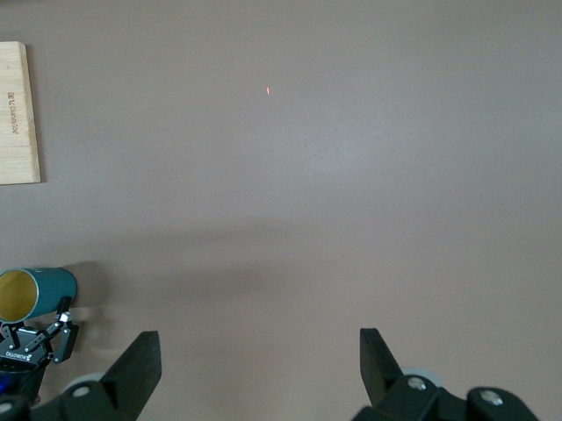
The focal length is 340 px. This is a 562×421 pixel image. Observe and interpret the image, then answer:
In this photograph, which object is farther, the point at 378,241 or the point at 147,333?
the point at 378,241

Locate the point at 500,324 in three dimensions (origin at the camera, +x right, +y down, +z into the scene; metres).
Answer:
(0.402, 0.207, 0.621)

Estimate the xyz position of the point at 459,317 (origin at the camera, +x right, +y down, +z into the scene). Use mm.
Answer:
(324, 194, 620)

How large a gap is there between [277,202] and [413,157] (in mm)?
250

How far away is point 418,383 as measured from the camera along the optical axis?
10.3 centimetres

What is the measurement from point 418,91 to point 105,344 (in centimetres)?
72.8

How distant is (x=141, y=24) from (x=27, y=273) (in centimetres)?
44.9

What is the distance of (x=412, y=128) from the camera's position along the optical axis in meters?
0.590

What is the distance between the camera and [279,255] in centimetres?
61.3

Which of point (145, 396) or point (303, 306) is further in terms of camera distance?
point (303, 306)

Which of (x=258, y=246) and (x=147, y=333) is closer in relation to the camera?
(x=147, y=333)

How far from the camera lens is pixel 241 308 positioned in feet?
2.039

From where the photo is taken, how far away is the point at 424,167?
0.596 meters

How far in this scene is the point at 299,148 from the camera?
0.596m

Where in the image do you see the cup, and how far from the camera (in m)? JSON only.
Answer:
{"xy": [34, 294], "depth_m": 0.567}

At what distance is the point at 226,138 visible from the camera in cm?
59.5

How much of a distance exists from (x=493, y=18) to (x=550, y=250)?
1.374 feet

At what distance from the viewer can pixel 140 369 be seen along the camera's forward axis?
128 millimetres
